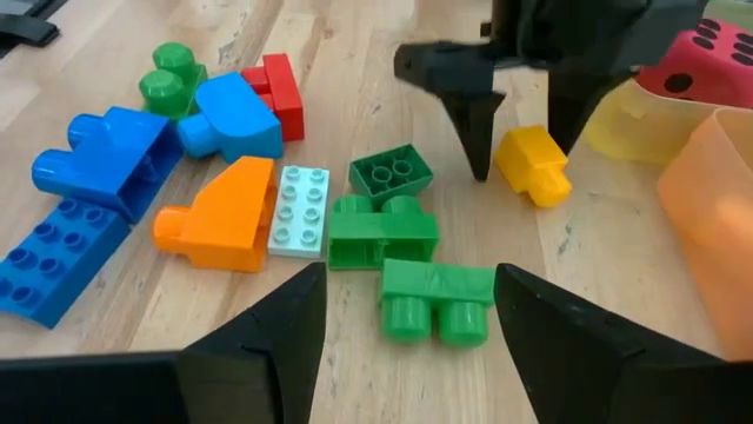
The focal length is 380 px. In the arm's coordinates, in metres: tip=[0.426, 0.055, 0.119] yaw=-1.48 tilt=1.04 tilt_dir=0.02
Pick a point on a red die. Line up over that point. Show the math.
Red die: at (701, 72)
Where the gripper would land: (374, 387)
Offset right in the picture ≈ 0.237 m
Offset up in the picture ≈ 0.207 m
Picture right, in the arm's axes = (cos(yaw), sin(yaw)) = (cos(-1.48), sin(-1.48)) = (0.091, -0.996)
Picture up, in the arm's axes = (-sin(yaw), cos(yaw)) = (0.996, 0.091)
Move = offset right × picture right + offset up × picture up = 0.237 × (0.091, -0.996) + 0.207 × (0.996, 0.091) = (0.228, -0.217) m
New position = tip + move = (0.426, 0.055) + (0.228, -0.217) = (0.654, -0.162) m
Distance to move = √(0.228² + (-0.217)²) = 0.315 m
Lined up before moving (within 0.02 m)? 0.315 ≥ 0.02, so no
